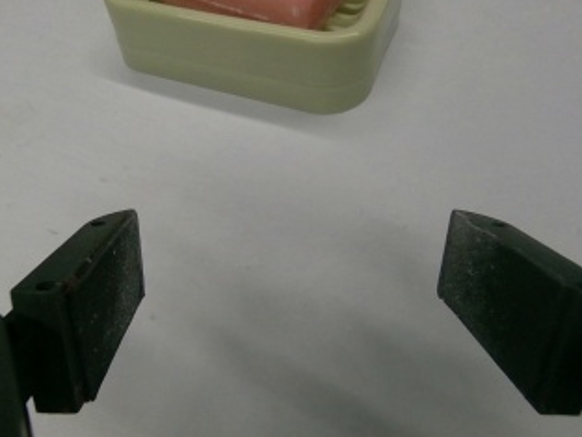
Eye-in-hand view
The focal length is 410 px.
camera proximity the surface at column 162, row 408 vs the surface at column 304, row 66 = surface at column 162, row 408
the surface at column 497, row 138 depth estimate (m) = 0.161
the dish at column 255, row 60 depth from viewpoint (m) = 0.158
lens-to-surface at column 179, row 196 distance (m) = 0.150
measured depth of the surface at column 311, row 92 (m) = 0.162
the surface at column 300, row 125 depth estimate (m) = 0.167
the surface at column 95, row 158 depth from viewpoint (m) = 0.161
